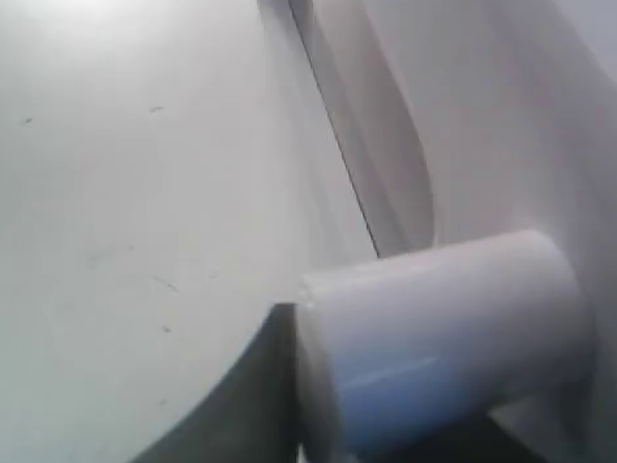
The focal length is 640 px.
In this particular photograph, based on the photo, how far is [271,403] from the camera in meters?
0.086

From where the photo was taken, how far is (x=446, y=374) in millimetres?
76

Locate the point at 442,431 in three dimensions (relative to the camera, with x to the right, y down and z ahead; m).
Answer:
(0.016, 0.024, 0.078)

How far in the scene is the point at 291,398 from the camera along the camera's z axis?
3.62 inches

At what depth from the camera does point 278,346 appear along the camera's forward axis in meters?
0.099

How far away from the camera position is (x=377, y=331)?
0.077 meters

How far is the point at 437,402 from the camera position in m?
0.076

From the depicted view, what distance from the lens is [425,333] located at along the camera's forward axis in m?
0.077

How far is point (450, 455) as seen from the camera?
7.4 centimetres

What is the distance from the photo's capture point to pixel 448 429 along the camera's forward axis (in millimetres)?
78
